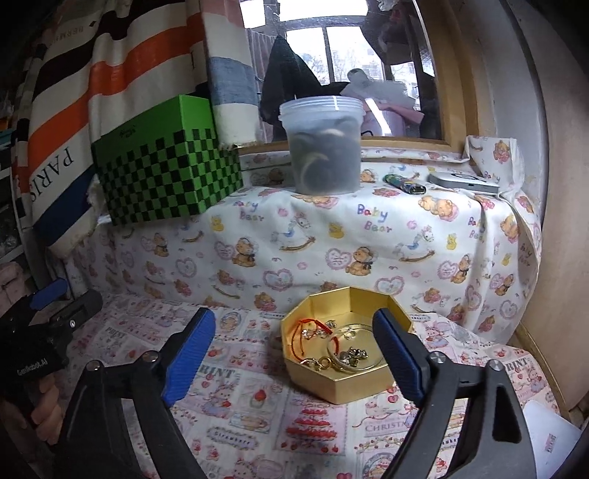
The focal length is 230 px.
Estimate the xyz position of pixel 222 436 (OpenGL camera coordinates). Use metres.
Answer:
(-0.058, -0.151, -0.128)

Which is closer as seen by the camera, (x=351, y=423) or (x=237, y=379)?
(x=351, y=423)

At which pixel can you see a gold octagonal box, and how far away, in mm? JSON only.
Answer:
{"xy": [331, 383], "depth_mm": 143}

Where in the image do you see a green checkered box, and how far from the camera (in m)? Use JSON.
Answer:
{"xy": [166, 177], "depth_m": 0.205}

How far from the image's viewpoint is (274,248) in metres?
0.246

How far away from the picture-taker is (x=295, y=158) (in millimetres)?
228

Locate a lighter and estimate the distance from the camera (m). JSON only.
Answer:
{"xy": [405, 184], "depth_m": 0.220}

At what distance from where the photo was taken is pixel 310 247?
0.239m

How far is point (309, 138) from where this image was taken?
0.680 feet

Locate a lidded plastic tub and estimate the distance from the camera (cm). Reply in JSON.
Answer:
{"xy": [324, 147], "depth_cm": 20.8}

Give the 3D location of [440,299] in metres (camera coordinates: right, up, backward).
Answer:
(0.180, -0.062, -0.233)

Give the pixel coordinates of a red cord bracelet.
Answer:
(313, 328)

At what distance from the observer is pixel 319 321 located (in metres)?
0.254

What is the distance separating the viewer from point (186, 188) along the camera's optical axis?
208mm

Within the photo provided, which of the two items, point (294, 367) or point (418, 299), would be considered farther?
point (418, 299)

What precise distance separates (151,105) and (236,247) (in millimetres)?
297

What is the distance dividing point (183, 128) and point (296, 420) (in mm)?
280

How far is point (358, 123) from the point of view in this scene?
20.3cm

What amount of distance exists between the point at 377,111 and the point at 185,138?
1.041ft

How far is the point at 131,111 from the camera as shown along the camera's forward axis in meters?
0.264

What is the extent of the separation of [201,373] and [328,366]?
13.0cm

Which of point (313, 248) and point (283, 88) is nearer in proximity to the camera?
point (313, 248)

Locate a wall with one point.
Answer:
[552,258]
